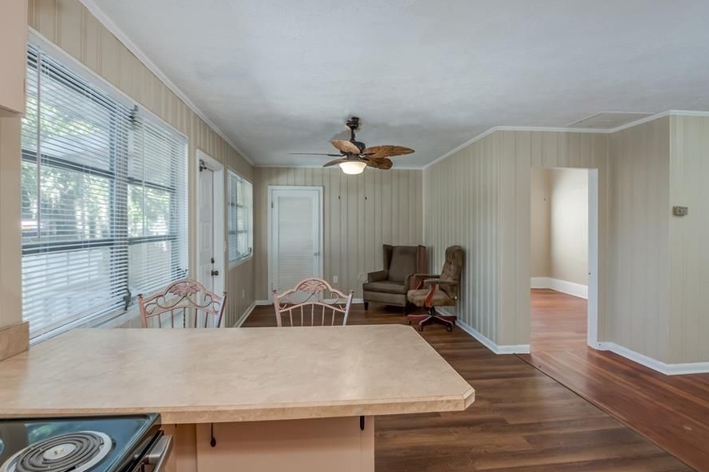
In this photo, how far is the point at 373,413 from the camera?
0.93m

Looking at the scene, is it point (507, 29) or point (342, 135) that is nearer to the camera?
point (507, 29)

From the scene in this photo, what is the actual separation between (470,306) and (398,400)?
3989 mm

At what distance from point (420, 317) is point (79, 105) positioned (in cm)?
442

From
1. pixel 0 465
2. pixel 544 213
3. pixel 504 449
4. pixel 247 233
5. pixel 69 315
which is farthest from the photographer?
pixel 544 213

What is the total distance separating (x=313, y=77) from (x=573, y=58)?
5.63 ft

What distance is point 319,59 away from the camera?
2.17 m

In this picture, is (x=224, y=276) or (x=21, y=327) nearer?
(x=21, y=327)

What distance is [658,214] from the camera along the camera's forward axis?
11.1ft

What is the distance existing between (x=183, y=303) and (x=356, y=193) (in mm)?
3985

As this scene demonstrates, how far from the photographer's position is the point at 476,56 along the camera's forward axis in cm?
215

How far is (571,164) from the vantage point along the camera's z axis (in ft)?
12.8

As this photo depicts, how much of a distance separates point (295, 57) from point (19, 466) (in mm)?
2180

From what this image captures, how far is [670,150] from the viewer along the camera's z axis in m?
3.27

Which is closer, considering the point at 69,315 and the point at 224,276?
the point at 69,315

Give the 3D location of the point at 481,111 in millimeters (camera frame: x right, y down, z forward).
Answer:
(1222, -1198, 3272)

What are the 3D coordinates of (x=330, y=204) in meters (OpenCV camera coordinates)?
(-0.45, -0.59, 6.26)

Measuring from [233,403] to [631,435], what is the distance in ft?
9.15

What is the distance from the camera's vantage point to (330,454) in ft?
3.92

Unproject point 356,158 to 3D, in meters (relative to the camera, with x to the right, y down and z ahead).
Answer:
(0.02, -0.78, 3.42)

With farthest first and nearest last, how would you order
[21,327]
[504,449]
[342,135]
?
[342,135] > [504,449] > [21,327]

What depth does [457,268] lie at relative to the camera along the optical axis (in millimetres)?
4662

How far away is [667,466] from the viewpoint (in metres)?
2.08
